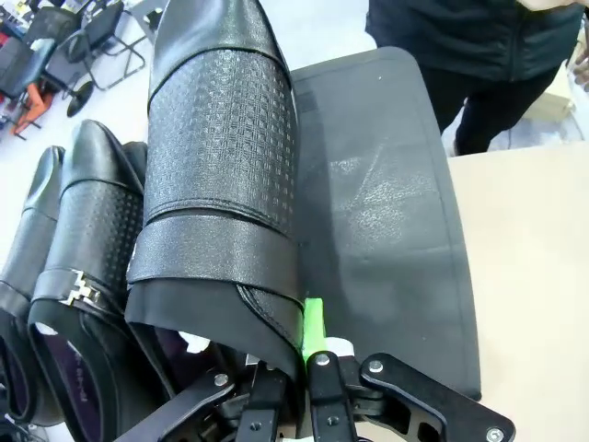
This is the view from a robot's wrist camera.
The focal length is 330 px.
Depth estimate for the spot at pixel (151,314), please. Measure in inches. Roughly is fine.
The depth is 4in.

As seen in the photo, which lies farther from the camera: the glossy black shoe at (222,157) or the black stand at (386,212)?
The black stand, it's more distant.

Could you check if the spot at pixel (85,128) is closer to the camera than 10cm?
no

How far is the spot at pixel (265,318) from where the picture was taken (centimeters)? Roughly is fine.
Estimated at 10cm.

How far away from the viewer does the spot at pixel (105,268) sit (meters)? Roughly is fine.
0.20m, roughly.

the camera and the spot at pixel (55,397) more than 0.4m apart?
no

